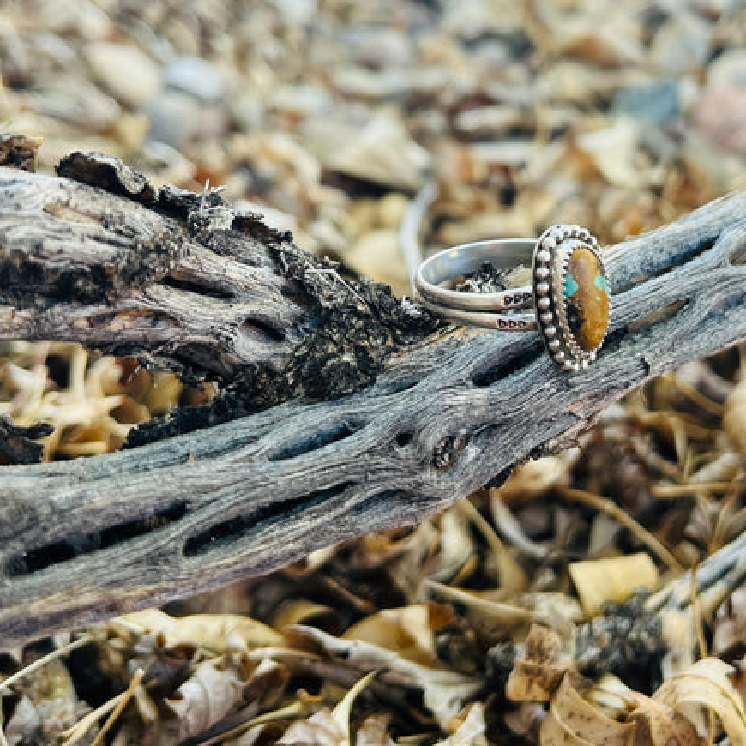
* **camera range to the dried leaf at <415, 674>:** 18.7 centimetres
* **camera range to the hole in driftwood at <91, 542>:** 16.3 centimetres
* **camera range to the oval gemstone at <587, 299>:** 18.1 centimetres
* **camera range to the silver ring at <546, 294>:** 18.0 centimetres
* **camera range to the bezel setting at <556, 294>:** 17.9 centimetres
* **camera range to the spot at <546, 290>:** 18.0 centimetres
